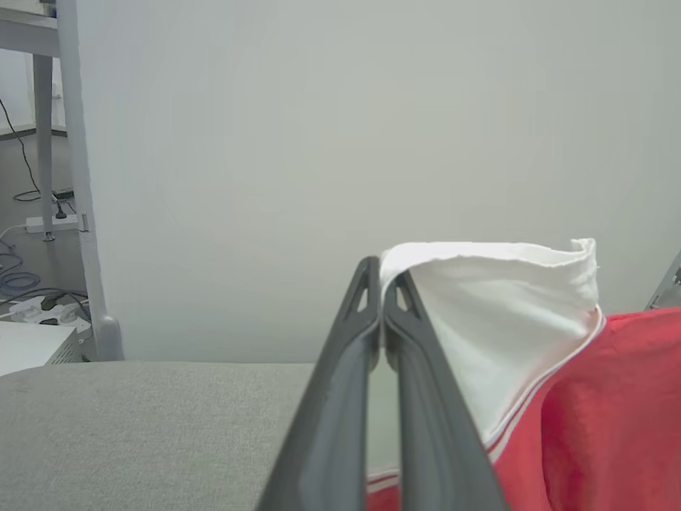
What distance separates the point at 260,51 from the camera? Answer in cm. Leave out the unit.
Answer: 50.6
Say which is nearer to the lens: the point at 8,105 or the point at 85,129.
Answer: point at 85,129
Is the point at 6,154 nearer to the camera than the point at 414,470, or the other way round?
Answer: point at 414,470
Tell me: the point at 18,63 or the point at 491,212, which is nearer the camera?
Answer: point at 491,212
